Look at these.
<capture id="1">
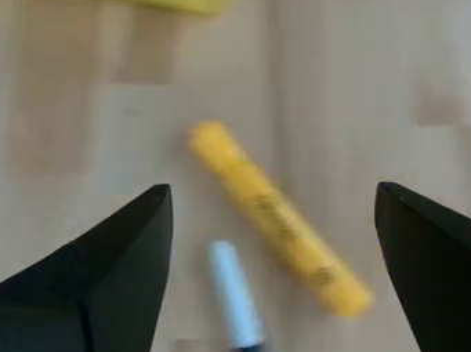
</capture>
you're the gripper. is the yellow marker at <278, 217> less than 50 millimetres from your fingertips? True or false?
false

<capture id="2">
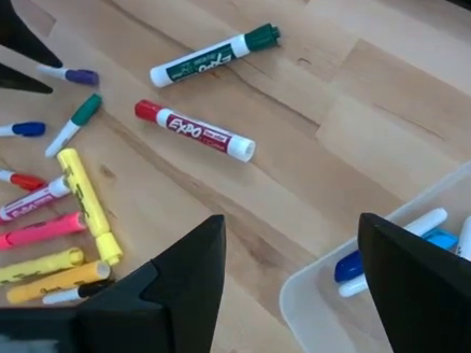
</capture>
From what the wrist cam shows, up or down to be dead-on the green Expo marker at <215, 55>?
up

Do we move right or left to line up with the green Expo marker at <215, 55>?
left

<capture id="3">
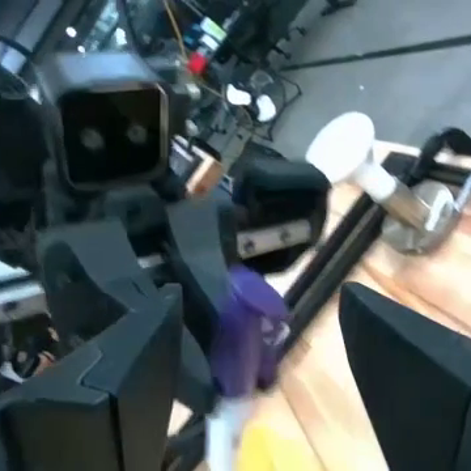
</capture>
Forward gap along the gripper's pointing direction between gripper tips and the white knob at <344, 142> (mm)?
roughly 379 millimetres

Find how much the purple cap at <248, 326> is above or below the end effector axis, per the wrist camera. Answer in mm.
down 8 millimetres

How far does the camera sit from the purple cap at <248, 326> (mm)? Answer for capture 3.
roughly 115 millimetres

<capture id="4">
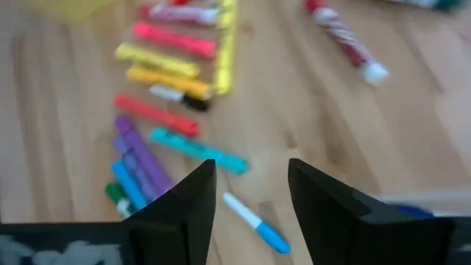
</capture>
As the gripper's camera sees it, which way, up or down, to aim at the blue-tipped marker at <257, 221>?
down

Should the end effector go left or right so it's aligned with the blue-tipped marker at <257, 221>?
right

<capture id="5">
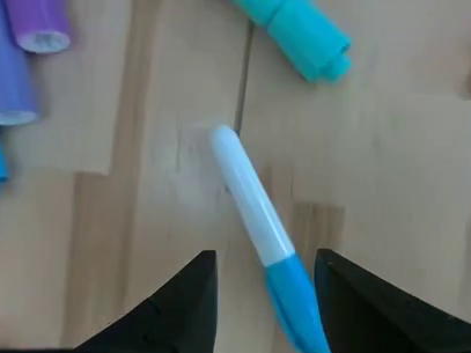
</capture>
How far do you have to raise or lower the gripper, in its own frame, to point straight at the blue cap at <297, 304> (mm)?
down 21 millimetres

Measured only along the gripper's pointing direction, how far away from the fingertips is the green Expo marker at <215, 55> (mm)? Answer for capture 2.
roughly 216 millimetres

